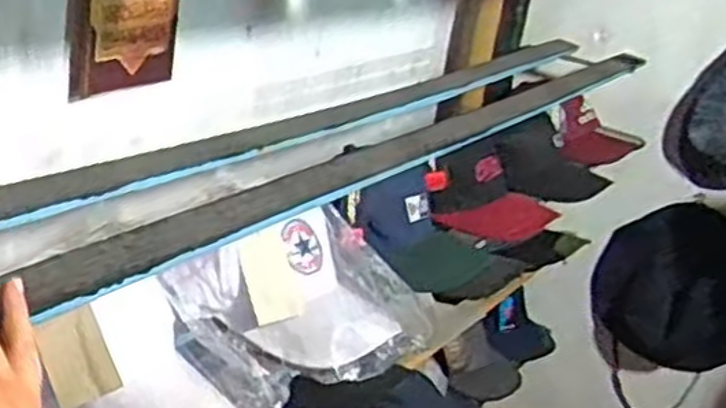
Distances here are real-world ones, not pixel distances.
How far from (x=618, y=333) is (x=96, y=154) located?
3.517 ft

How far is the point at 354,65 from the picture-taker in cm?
138.0

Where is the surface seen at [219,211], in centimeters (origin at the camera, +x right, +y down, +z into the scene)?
(-10.1, 0.5, 60.6)

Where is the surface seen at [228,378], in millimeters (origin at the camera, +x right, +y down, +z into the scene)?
(-106, 136, 680)

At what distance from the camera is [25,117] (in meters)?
0.87

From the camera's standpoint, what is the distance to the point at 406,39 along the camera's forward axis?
4.875 ft

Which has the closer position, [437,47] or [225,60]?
[225,60]

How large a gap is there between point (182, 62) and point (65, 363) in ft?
1.74

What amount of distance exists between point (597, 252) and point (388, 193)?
761mm

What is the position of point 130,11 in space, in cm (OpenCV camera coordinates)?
(-25.4, -21.2, 92.5)

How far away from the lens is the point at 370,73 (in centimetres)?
143.2

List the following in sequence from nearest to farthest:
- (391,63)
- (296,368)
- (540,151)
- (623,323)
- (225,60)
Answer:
1. (296,368)
2. (225,60)
3. (540,151)
4. (391,63)
5. (623,323)

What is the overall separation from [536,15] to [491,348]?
1.957ft

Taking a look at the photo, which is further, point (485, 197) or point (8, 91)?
point (485, 197)

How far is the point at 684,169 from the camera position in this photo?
1539mm

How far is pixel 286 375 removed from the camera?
27.85 inches

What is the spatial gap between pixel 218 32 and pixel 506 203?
428 millimetres

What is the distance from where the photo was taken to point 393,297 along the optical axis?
85.1cm

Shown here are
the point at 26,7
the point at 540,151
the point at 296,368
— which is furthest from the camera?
the point at 540,151

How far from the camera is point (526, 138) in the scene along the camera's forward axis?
1.31 meters

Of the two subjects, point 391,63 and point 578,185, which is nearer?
point 578,185

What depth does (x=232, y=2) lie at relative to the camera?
3.520 ft

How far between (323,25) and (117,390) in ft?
2.58
